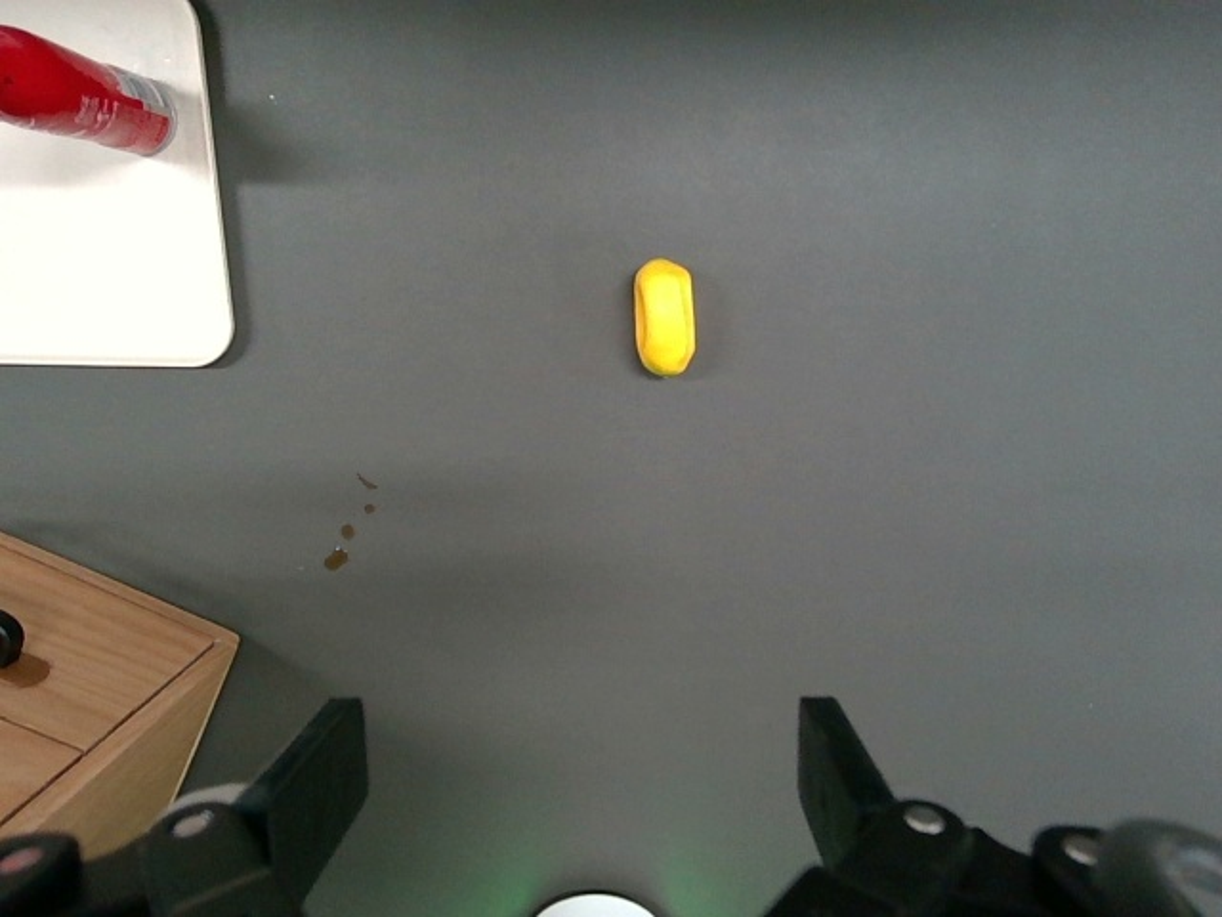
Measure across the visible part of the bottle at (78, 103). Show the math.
Actual size ≈ 4.8 cm
Endpoints: (69, 135), (92, 60)
Size in pixels = √((92 - 69)² + (135 - 60)²) = 78 px
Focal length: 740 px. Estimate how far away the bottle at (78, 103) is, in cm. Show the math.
Depth = focal length · actual size / size in pixels = 740 · 4.8 / 78 = 45.5 cm
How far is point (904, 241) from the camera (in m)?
0.54
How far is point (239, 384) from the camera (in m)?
0.56
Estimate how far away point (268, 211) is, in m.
0.53
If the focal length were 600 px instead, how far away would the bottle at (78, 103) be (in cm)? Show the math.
Depth = focal length · actual size / size in pixels = 600 · 4.8 / 78 = 36.9 cm
